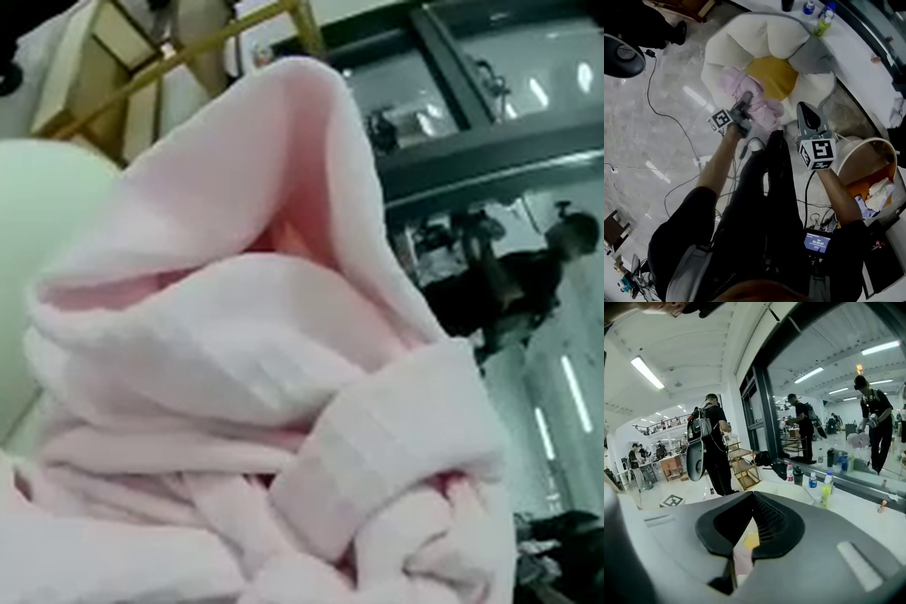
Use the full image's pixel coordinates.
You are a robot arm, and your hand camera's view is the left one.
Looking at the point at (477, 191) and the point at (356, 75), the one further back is the point at (356, 75).
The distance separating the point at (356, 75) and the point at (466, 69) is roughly 0.62 m.
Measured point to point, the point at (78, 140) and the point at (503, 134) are 1.09 m apart.
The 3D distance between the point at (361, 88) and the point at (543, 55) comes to 0.76 m.
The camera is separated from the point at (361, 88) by 1.86 m.
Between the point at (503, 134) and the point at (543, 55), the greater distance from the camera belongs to the point at (543, 55).
